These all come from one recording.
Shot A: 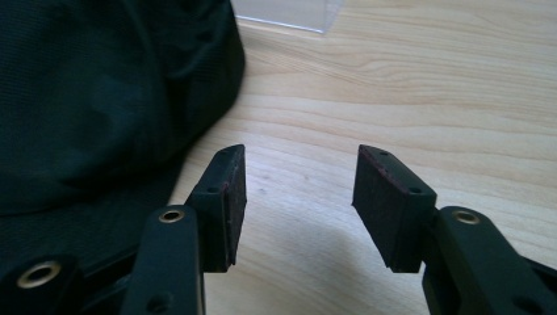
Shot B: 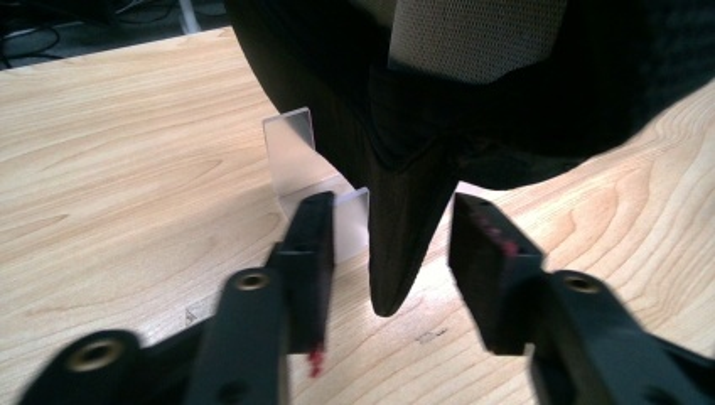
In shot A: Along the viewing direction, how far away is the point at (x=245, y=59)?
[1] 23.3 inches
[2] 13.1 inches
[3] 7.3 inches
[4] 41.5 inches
[3]
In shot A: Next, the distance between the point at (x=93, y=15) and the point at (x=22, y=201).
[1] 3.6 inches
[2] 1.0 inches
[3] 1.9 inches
[1]
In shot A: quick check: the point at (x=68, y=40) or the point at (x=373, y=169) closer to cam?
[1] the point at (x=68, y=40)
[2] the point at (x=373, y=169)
[2]
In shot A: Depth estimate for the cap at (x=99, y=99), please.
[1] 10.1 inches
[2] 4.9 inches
[2]
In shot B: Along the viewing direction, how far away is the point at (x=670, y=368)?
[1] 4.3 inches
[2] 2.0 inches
[2]
